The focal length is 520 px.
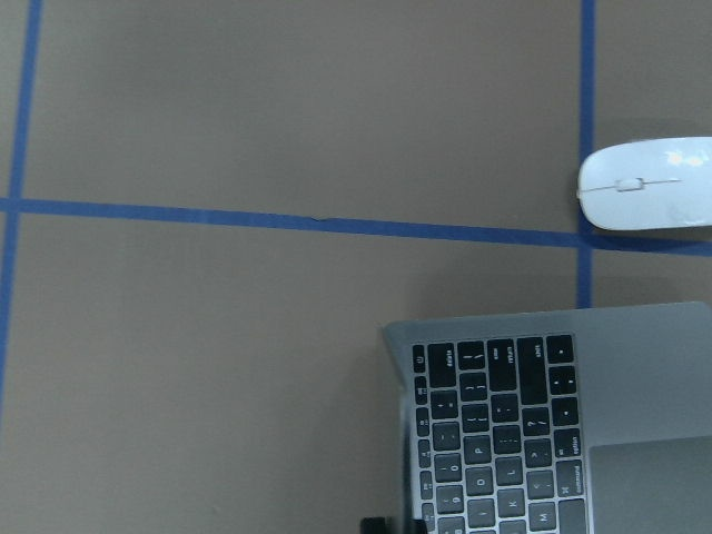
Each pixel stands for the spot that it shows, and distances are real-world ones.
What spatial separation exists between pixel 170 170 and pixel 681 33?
1.210 feet

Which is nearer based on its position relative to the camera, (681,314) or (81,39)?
(681,314)

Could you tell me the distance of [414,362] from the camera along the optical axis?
0.280m

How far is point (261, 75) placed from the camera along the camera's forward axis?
36.3 centimetres

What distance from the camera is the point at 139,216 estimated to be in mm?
360

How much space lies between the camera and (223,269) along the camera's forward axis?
1.169ft

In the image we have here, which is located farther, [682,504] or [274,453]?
[274,453]

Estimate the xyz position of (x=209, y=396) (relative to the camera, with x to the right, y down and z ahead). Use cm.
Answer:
(-9.9, 8.6, 35.0)

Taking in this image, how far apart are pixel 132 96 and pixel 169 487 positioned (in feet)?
0.890

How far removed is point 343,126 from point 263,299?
5.23 inches

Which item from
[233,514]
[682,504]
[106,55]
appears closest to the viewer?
[682,504]

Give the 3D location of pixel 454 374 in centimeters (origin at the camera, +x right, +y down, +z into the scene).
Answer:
(5.3, 5.7, 28.0)

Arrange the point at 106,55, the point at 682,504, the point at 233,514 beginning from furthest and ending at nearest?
1. the point at 106,55
2. the point at 233,514
3. the point at 682,504

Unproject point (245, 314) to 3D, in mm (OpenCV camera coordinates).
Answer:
(-76, 31, 353)

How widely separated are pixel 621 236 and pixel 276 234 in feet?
0.768

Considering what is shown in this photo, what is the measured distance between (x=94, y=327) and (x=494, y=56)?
0.336 meters

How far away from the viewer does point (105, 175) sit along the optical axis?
362 mm

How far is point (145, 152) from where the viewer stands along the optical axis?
36.2cm

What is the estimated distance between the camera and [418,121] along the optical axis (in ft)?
1.180

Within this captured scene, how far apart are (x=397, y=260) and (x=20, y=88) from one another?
0.968ft

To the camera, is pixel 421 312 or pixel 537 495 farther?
pixel 421 312

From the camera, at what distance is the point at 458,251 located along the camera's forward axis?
35.2cm

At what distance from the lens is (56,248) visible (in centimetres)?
36.0
